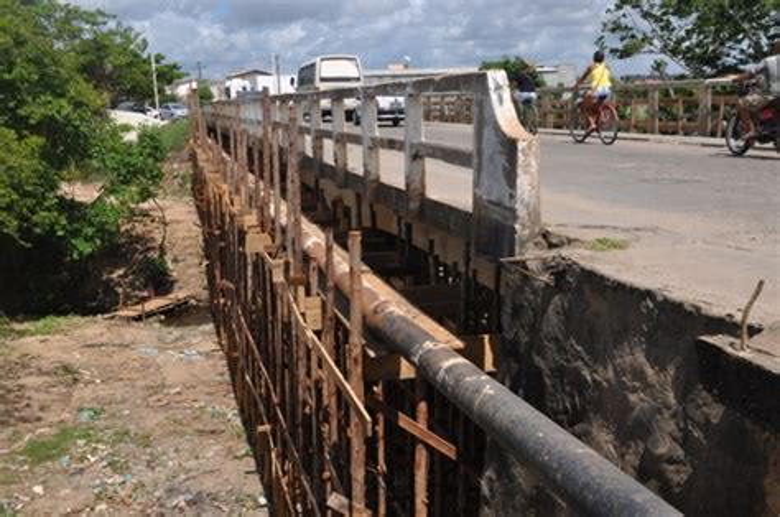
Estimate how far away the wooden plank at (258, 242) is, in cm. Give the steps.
Endpoints: (244, 243), (272, 243)
True size ≈ 28.9 cm
Size in pixels = 272 − 244 = 28 px
Focal length ≈ 860 px
Depth = focal length × true size / size in pixels = 860 × 28.9 / 28 = 887.6 cm
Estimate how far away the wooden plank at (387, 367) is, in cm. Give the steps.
Endpoints: (364, 373), (415, 369)
True size ≈ 27.8 cm
Size in pixels = √((415 − 364)² + (373 − 369)²) = 51 px
Depth = focal length × true size / size in pixels = 860 × 27.8 / 51 = 468.8 cm
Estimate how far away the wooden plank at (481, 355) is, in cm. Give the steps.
Endpoints: (485, 333), (486, 372)
True size ≈ 20.2 cm
Size in pixels = √((486 − 485)² + (372 − 333)²) = 39 px
Depth = focal length × true size / size in pixels = 860 × 20.2 / 39 = 445.4 cm
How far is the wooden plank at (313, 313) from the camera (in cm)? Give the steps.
Endpoints: (312, 296), (312, 330)
True size ≈ 26.0 cm
Size in pixels = 330 − 296 = 34 px
Depth = focal length × true size / size in pixels = 860 × 26.0 / 34 = 657.6 cm
